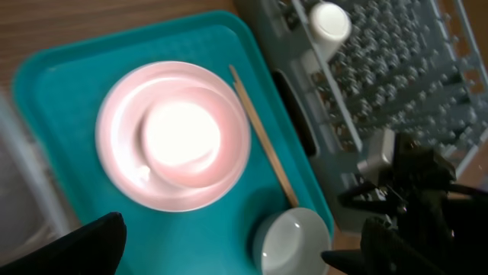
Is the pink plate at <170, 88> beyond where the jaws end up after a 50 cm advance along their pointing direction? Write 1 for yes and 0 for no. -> 0
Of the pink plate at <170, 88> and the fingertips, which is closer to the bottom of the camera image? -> the fingertips
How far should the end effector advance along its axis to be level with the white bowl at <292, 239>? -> 20.7 cm
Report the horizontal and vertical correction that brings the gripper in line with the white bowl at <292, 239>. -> 7.5 cm to the right / 24.0 cm down
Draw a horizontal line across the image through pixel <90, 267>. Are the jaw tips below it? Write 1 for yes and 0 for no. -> 0
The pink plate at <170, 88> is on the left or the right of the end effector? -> left
